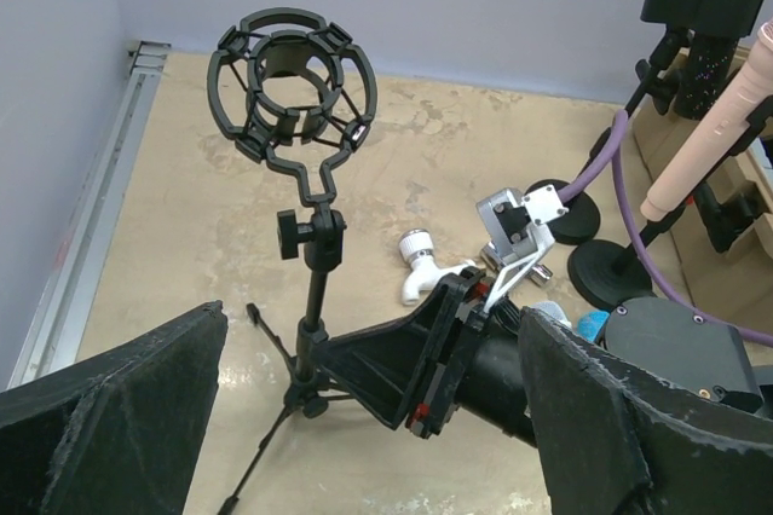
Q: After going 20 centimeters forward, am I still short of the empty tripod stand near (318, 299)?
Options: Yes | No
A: No
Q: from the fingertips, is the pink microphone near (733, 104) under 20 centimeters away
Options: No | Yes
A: No
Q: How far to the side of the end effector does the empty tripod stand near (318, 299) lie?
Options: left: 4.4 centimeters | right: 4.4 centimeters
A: left: 4.4 centimeters
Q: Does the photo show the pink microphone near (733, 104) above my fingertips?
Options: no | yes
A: yes
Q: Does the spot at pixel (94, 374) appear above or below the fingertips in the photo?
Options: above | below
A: below
